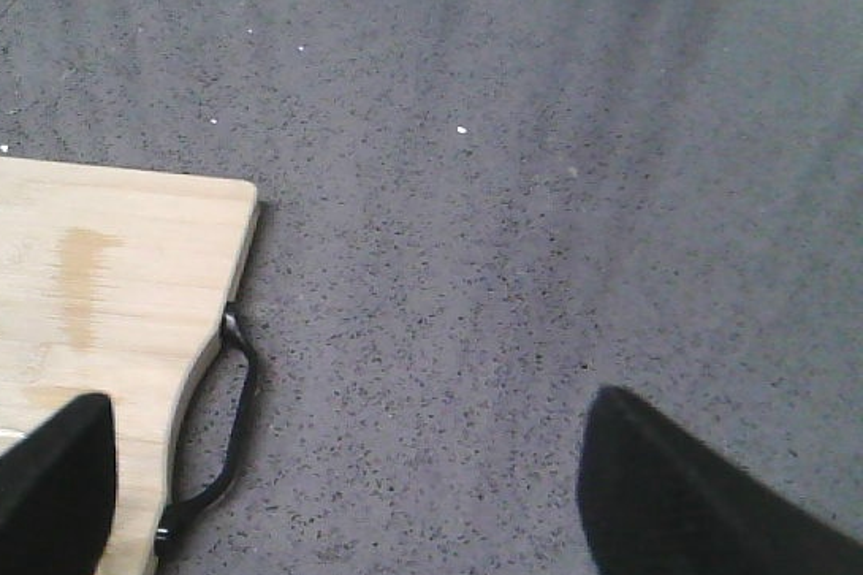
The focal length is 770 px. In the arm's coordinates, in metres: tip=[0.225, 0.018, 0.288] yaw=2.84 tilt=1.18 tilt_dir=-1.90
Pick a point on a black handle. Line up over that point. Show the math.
Black handle: at (243, 418)
Spot straight below the gripper: below the picture
Offset right in the picture ~ -0.038 m
Offset up in the picture ~ 0.117 m
Picture right, in the arm's axes = (cos(yaw), sin(yaw)) = (cos(2.84), sin(2.84)) = (-0.955, 0.297)
Picture up, in the arm's axes = (-sin(yaw), cos(yaw)) = (-0.297, -0.955)
Move = offset right * picture right + offset up * picture up = -0.038 * (-0.955, 0.297) + 0.117 * (-0.297, -0.955) = (0.002, -0.123) m
New position = tip + move = (0.225, 0.018) + (0.002, -0.123) = (0.227, -0.105) m
Length of the move = sqrt(0.002**2 + (-0.123)**2) = 0.123 m
Lined up before moving (within 0.02 m)? 0.123 >= 0.02, so no
